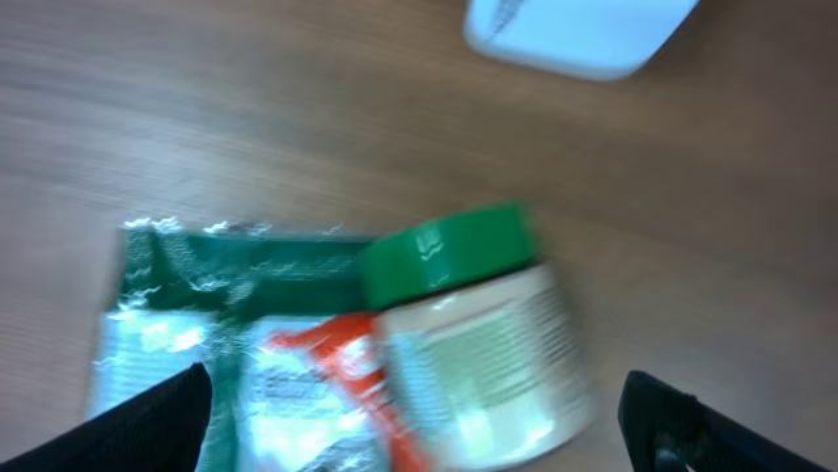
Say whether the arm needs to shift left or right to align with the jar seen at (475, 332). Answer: right
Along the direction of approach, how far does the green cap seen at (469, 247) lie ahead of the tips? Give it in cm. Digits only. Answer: 6.3
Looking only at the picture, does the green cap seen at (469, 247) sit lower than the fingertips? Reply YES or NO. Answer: NO.
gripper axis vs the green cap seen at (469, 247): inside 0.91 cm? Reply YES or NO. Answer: NO.
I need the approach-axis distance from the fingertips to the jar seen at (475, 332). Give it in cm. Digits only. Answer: 4.2
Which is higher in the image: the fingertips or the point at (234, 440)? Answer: The fingertips.
